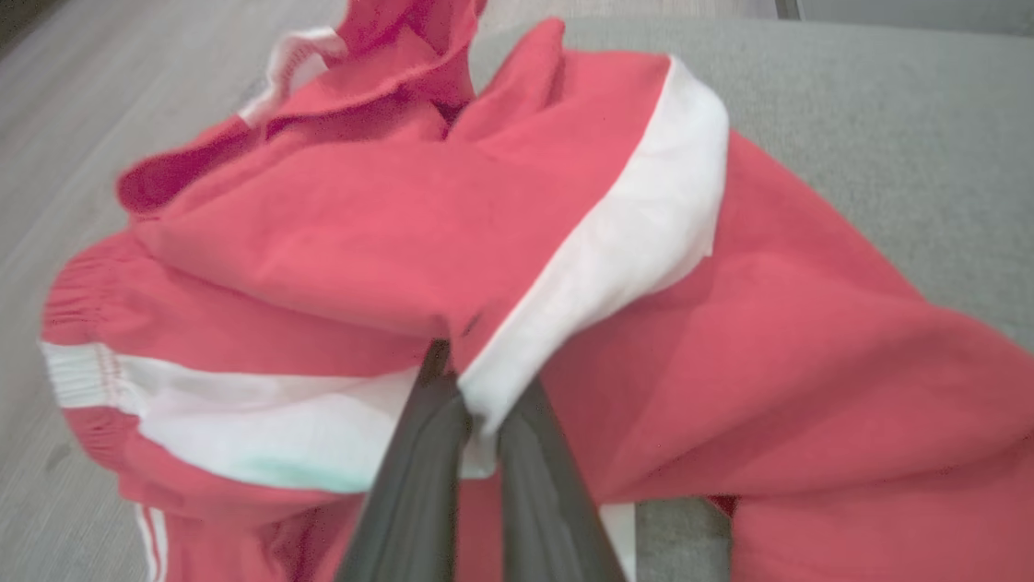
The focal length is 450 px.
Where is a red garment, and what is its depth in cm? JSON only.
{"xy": [331, 245], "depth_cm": 10.3}
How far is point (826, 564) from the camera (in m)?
0.092
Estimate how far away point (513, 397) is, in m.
0.080
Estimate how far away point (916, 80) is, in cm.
18.1
